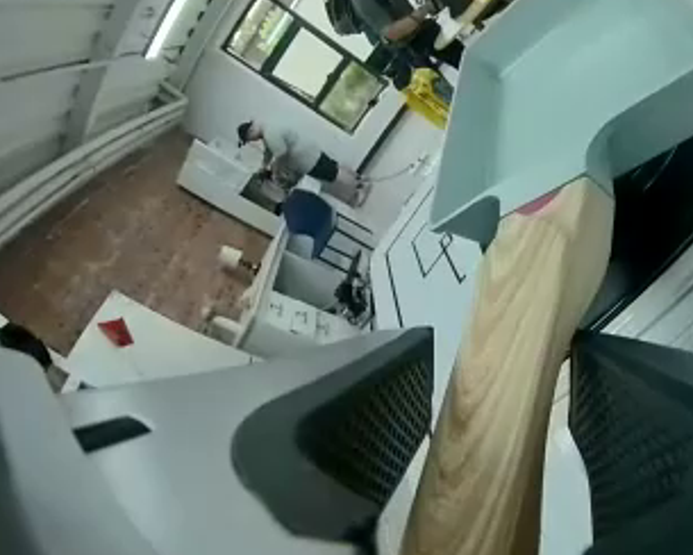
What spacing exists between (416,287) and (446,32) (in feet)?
4.941

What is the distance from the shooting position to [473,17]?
114.4 cm

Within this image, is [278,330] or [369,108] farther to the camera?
[369,108]

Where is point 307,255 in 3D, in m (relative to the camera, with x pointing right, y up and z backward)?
(-0.368, 0.199, -3.523)

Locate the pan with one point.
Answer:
(587, 85)

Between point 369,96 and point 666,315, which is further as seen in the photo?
point 369,96

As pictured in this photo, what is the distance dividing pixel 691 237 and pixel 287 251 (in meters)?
3.460

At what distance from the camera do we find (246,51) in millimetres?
4292

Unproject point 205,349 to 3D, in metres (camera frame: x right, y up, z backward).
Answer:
(-0.808, -0.421, -2.161)

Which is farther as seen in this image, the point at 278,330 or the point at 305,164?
the point at 305,164

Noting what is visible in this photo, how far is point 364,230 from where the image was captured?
11.294 feet

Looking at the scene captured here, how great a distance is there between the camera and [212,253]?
366.4 cm

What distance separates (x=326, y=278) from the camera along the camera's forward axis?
338.4cm

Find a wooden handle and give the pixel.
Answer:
(494, 358)

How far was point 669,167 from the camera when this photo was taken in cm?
10.4

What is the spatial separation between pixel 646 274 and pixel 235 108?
5339mm

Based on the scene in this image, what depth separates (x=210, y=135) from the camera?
4857 mm

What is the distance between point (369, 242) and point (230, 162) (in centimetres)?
176.5

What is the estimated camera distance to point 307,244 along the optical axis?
11.887 ft
